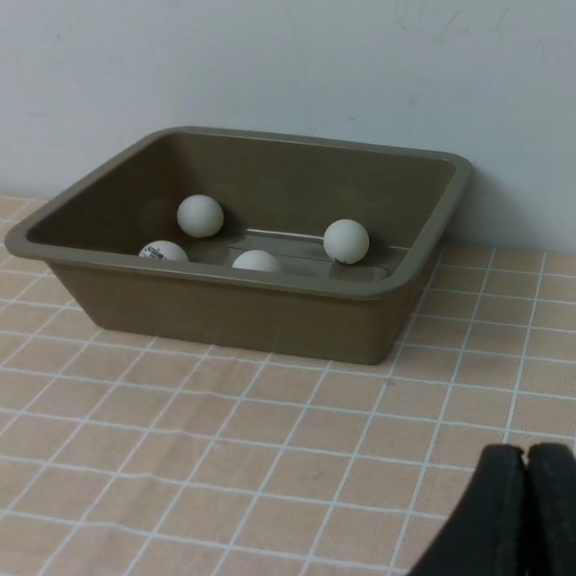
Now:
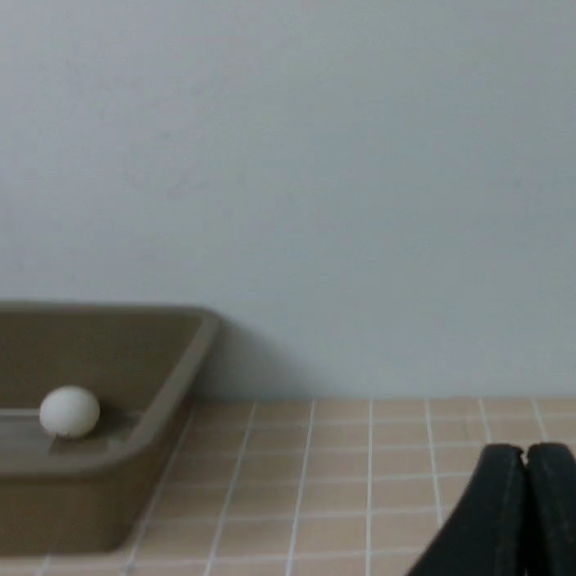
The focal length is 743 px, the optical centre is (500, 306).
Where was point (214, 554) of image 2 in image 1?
[454, 379]
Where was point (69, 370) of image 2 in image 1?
[344, 203]
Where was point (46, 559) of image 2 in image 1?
[328, 360]
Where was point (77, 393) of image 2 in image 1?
[353, 225]
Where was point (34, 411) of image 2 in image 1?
[318, 236]
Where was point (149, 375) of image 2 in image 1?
[408, 215]
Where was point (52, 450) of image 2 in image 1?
[332, 272]
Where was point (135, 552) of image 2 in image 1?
[393, 367]
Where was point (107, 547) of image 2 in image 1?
[373, 360]
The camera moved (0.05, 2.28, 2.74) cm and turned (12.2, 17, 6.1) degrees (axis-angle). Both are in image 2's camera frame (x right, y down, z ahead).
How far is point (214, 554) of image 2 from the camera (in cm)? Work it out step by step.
In image 1: (454, 379)
Lens distortion: small
With the camera's turn undone = (454, 379) rotated by (-12.2, -17, -6.1) degrees = (232, 574)
Disparity in y = 574 - 554 = 20 px
Pixels from centre = 574 - 306 = 268 px
Depth = (focal length * move down - pixels from centre * move ahead) / disparity = (743 * 2.28 - 268 * 2.74) / 20 = (1694.04 - 734.32) / 20 = 959.72 / 20 = 48.0 cm
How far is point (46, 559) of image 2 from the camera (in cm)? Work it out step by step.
In image 1: (328, 360)
Lens distortion: small
With the camera's turn undone = (328, 360) rotated by (-12.2, -17, -6.1) degrees = (73, 578)
Disparity in x = 73 - 46 = 27 px
Pixels from centre = 73 - 500 = -427 px
Depth = (focal length * move right - pixels from centre * move ahead) / disparity = (743 * 0.05 - (-427) * 2.74) / 27 = (37.15 - (-1169.98)) / 27 = 1207.13 / 27 = 44.7 cm
